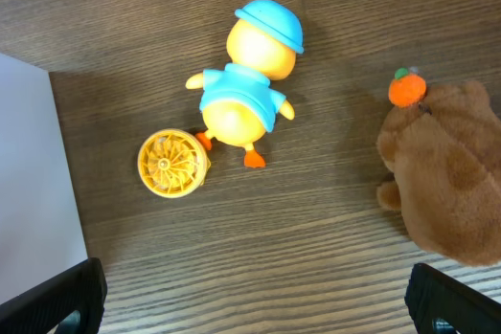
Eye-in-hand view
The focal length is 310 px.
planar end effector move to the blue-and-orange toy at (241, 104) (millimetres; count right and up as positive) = -13, +21
